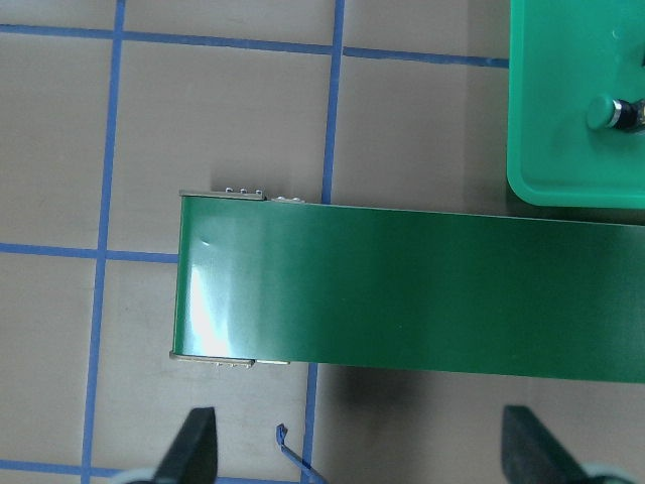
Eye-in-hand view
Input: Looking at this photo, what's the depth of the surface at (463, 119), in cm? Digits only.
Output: 51.0
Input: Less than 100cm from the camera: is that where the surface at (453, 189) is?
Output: yes
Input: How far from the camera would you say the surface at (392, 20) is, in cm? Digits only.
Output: 51.0
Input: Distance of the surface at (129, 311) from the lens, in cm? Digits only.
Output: 50.7
